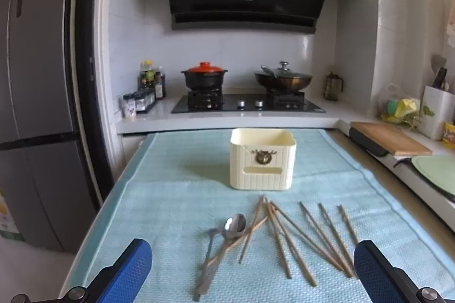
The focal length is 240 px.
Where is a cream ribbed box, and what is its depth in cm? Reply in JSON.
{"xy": [260, 154], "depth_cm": 57.6}
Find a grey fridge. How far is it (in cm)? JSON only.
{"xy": [69, 206], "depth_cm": 102.4}
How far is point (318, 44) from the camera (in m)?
1.420
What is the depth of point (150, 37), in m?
1.254
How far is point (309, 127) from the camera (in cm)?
106.7
